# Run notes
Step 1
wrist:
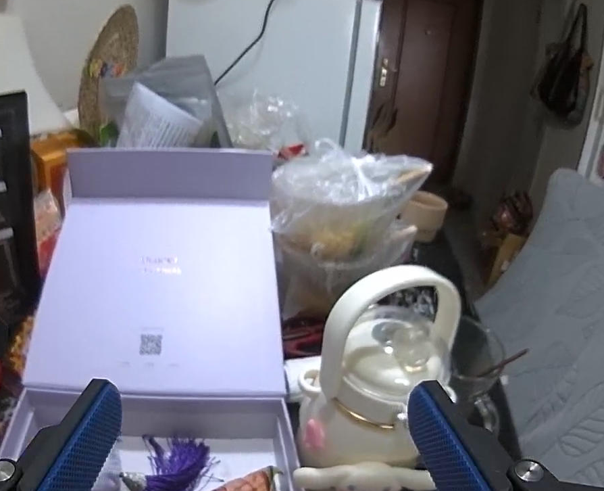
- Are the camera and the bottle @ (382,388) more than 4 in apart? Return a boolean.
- True
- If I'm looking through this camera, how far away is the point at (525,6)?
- Roughly 95.4 in.
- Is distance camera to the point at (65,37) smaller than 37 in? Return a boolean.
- True
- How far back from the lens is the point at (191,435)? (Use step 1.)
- Roughly 12.7 in from the viewpoint.
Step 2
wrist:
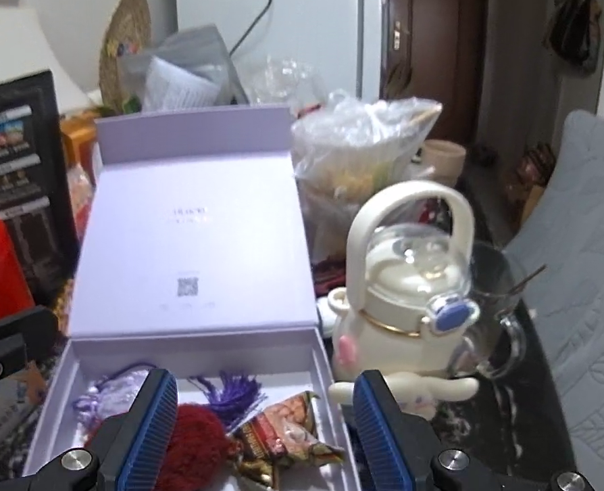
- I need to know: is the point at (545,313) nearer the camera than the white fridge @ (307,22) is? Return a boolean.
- True
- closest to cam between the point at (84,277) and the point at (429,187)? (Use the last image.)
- That would be the point at (429,187).
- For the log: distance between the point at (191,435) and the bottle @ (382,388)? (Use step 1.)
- Around 7.4 in.
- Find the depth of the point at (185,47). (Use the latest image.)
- About 21.5 in.
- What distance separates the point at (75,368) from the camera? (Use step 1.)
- That's 11.6 in.
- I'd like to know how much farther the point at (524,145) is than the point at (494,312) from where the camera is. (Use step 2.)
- About 90.6 in further away.
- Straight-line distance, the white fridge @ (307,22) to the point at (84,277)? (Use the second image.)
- Around 31.7 in, point to point.
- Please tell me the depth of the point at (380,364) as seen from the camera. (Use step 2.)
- I'd say 10.3 in.
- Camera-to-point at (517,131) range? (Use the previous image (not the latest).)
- 101.6 in from the camera.
